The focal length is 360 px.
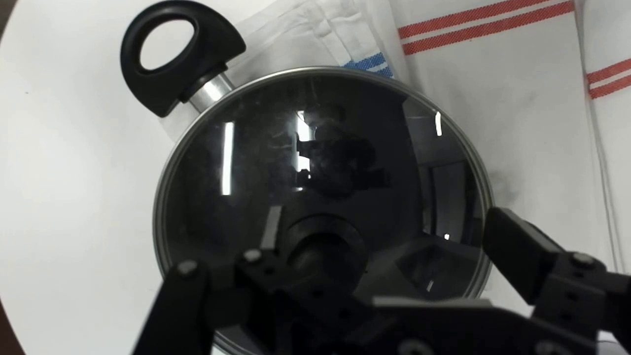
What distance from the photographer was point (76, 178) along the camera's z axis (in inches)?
14.61

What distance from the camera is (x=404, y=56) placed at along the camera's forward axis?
1.074 feet

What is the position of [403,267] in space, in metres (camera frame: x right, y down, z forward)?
(0.060, 0.062, 0.252)

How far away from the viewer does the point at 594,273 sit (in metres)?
0.111

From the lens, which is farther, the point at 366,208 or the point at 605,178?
the point at 605,178

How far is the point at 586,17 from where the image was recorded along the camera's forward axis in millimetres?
316

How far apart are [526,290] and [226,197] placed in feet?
0.627

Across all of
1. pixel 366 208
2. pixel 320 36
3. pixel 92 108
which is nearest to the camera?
pixel 366 208

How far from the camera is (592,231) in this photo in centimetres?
36.8

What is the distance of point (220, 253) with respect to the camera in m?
0.269

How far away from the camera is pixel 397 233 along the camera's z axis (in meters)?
0.251

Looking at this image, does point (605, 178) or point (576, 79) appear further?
point (605, 178)

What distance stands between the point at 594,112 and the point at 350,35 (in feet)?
0.784

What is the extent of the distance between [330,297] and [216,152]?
0.603 feet

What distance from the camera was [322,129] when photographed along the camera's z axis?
9.51 inches

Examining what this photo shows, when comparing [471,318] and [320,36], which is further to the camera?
[320,36]

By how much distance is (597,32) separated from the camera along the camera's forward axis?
31.9 cm

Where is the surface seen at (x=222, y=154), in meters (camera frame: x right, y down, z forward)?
(-0.066, -0.017, 0.252)

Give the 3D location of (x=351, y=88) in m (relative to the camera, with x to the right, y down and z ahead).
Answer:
(0.023, -0.060, 0.237)

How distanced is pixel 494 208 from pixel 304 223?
11.8cm

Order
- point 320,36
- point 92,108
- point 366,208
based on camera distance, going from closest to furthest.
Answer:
point 366,208
point 320,36
point 92,108

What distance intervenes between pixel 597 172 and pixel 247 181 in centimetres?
33.6
